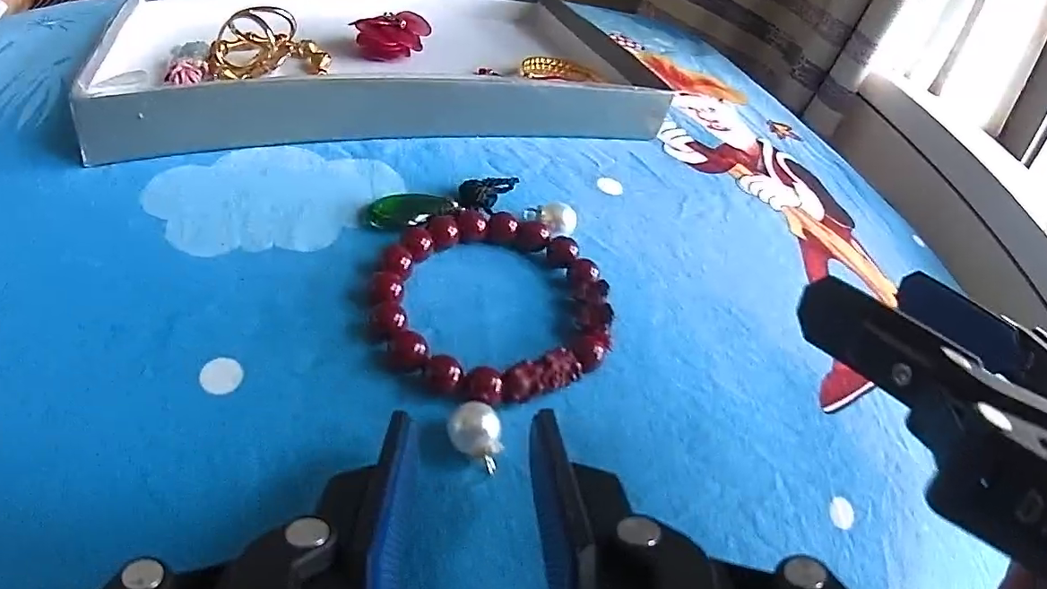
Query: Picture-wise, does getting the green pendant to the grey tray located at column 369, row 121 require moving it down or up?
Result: Up
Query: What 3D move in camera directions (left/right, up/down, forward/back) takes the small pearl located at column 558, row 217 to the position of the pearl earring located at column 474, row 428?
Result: 3.1 cm left / 6.1 cm down / 6.7 cm back
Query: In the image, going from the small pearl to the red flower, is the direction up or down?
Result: Up
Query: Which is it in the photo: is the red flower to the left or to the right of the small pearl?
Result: Left
